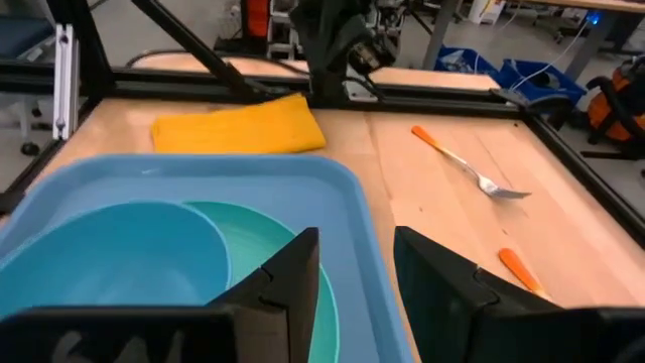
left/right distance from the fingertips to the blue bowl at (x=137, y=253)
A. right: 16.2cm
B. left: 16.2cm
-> B
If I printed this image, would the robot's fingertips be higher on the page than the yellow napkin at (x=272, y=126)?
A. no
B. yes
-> A
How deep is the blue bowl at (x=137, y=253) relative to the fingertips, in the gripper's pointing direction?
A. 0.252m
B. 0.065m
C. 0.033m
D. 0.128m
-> D
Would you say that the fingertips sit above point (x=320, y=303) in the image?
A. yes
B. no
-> A
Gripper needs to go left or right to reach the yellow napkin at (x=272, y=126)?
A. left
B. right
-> A
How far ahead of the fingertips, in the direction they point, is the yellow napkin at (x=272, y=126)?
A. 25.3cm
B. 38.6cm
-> B
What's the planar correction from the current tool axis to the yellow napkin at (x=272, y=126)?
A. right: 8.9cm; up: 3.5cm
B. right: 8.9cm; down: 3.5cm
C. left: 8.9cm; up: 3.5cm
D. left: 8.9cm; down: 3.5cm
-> D
